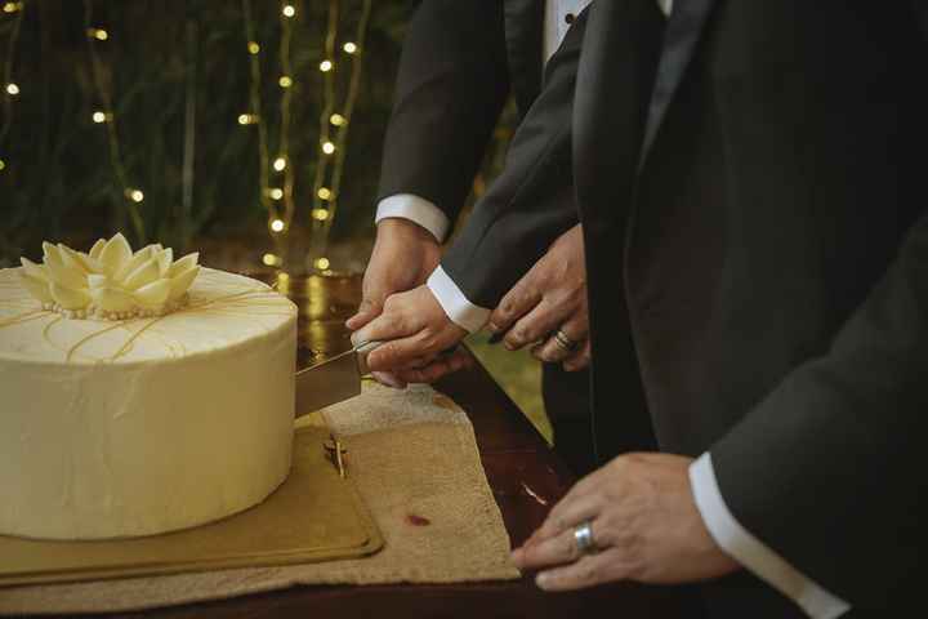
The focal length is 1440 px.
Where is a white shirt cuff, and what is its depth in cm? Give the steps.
Location: (414, 213)
Edges: (380, 201), (449, 225)
Size in pixels = √((449 − 380)² + (225 − 201)²) = 73 px
Actual size ≈ 7.0 cm
Depth = focal length × actual size / size in pixels = 1440 × 7.0 / 73 = 138.1 cm
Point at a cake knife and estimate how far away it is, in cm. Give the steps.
Location: (333, 379)
Edges: (297, 405), (382, 342)
Size in pixels = √((382 − 297)² + (405 − 342)²) = 106 px
Actual size ≈ 9.0 cm
Depth = focal length × actual size / size in pixels = 1440 × 9.0 / 106 = 122.3 cm
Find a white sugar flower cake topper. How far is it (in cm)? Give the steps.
Location: (110, 280)
Edges: (21, 279), (193, 279)
Size in pixels = 193 − 21 = 172 px
Actual size ≈ 12.8 cm
Depth = focal length × actual size / size in pixels = 1440 × 12.8 / 172 = 107.2 cm
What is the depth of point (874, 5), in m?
0.924
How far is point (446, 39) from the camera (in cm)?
143.5
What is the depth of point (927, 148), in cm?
93.1
